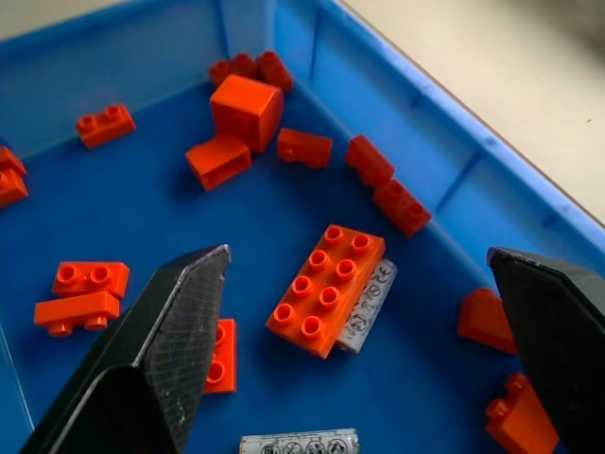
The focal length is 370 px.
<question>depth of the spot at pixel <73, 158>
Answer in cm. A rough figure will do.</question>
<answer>approximately 21 centimeters</answer>
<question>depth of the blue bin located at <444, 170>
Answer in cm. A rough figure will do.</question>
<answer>approximately 18 centimeters</answer>
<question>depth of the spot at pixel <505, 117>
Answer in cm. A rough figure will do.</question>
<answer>approximately 23 centimeters</answer>
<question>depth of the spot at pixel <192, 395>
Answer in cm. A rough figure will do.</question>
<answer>approximately 7 centimeters</answer>
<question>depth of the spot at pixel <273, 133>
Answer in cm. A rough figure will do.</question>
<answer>approximately 22 centimeters</answer>
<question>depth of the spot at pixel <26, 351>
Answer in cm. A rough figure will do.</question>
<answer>approximately 16 centimeters</answer>
